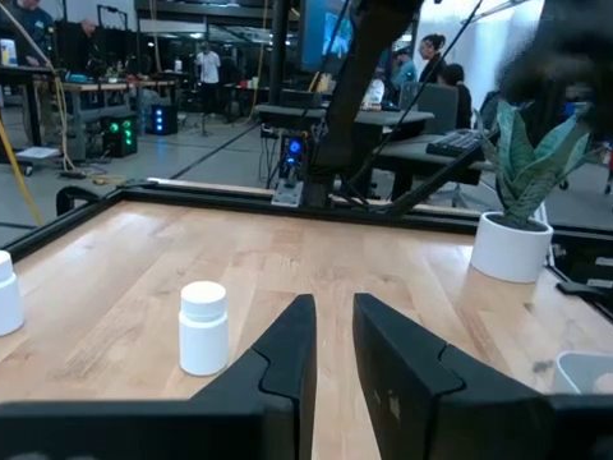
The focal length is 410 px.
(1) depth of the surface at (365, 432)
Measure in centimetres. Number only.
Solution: 30.0
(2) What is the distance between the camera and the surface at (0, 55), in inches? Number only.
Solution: 128.2
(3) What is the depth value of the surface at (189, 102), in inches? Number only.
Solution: 173.5
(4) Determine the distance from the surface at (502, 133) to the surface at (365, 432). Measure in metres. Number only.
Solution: 0.446
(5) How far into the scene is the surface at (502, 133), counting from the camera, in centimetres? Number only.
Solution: 56.8
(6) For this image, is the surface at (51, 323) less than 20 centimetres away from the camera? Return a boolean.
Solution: false
